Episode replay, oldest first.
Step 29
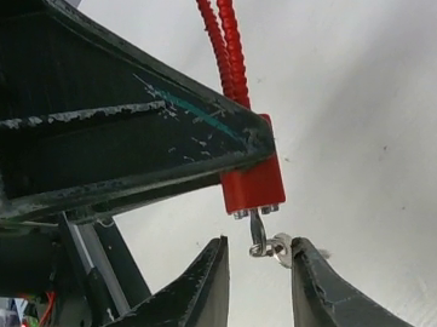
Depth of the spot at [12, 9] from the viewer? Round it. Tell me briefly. The spot at [12, 9] is at a depth of 14 cm.
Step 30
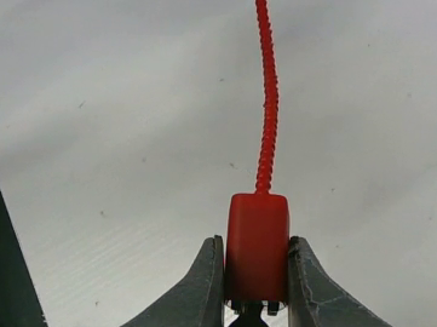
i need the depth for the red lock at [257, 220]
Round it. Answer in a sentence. The z-distance from the camera to the red lock at [257, 220] is 13 cm.
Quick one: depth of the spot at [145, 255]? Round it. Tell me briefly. The spot at [145, 255] sits 29 cm from the camera.
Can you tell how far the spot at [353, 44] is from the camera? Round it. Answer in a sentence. From the lens, the spot at [353, 44] is about 32 cm away.
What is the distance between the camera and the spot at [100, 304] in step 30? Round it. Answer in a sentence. The spot at [100, 304] in step 30 sits 29 cm from the camera.
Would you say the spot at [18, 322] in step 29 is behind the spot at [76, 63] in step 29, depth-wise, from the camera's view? Yes.
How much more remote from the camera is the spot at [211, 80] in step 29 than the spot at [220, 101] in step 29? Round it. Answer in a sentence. The depth offset of the spot at [211, 80] in step 29 relative to the spot at [220, 101] in step 29 is 23 cm.
